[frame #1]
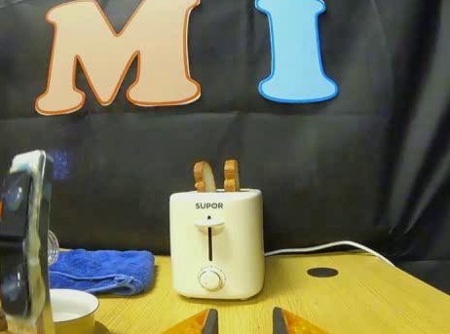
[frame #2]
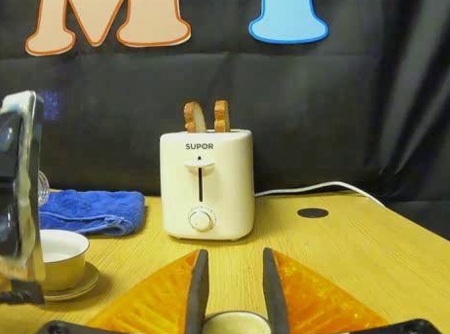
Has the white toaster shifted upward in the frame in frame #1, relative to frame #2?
No
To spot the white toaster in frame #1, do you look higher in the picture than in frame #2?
No
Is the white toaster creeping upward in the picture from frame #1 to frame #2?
Yes
